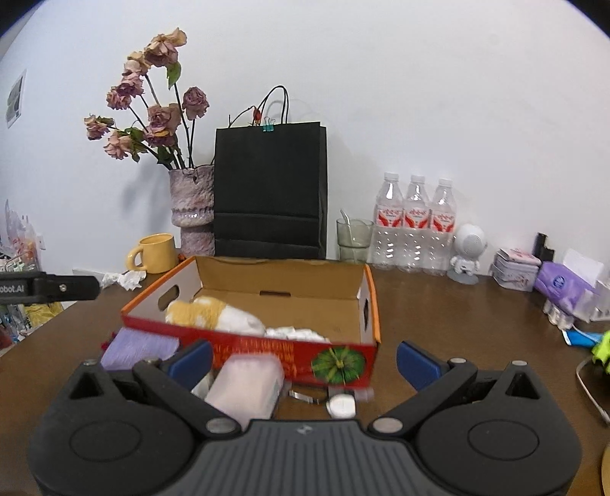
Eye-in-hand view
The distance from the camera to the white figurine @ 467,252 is 0.573 m.
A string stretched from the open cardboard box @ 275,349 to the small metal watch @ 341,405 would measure 0.093 m.
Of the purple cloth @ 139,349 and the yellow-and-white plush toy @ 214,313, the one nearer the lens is the purple cloth.
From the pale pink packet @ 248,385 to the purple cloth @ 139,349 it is 0.147 m.
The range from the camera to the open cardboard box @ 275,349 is 0.298 m.
